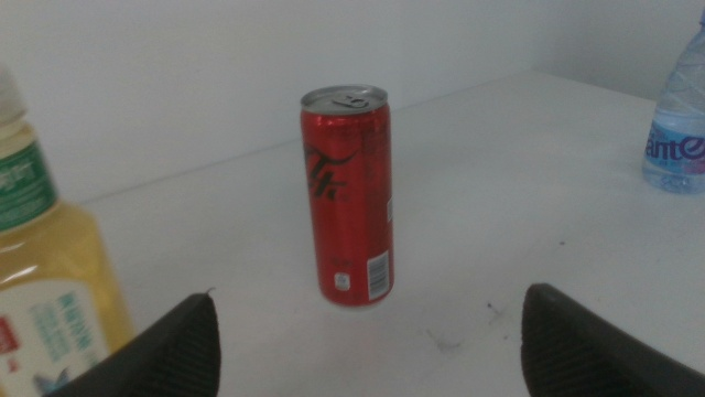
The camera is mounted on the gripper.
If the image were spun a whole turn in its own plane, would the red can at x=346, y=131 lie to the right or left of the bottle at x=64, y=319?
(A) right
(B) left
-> (A)
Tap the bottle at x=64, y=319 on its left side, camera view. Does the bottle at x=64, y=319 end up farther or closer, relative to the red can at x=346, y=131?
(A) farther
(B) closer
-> (B)
